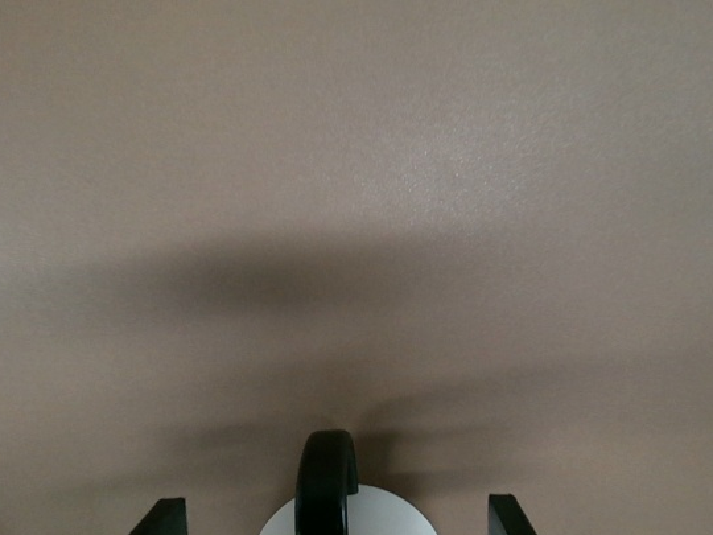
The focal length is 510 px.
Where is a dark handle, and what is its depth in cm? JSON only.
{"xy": [329, 461], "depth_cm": 16.8}
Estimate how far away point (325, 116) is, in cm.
20.1
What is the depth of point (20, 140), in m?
0.203
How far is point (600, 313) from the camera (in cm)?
21.4
